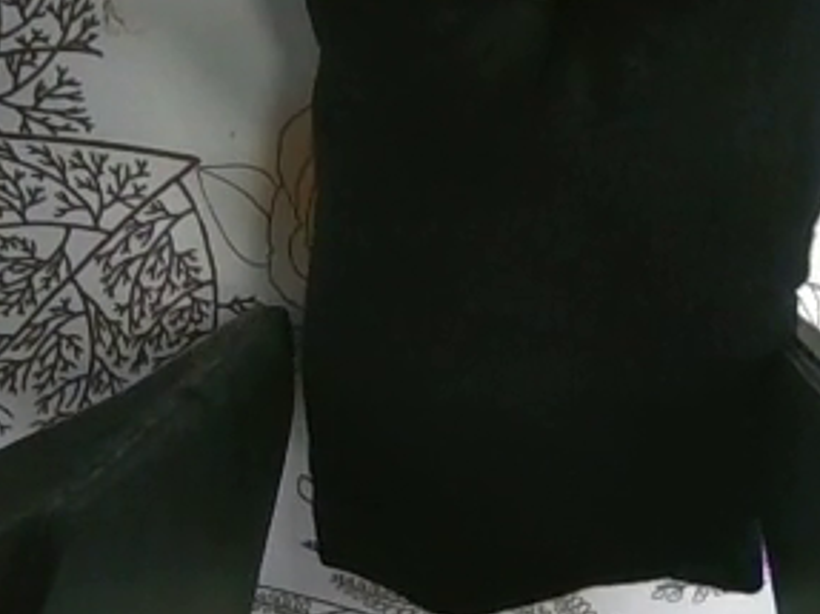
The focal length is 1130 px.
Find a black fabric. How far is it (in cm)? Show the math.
Position in the image: (575, 187)
Endpoints: (315, 116), (817, 215)
Apparent size = sqrt((817 - 315)^2 + (215 - 116)^2) = 512 px
Physical size: about 5.6 cm
Depth = focal length * physical size / apparent size = 1130 * 5.6 / 512 = 12.4 cm
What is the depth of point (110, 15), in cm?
13.6
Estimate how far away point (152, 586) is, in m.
0.093
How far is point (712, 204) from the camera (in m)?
0.120
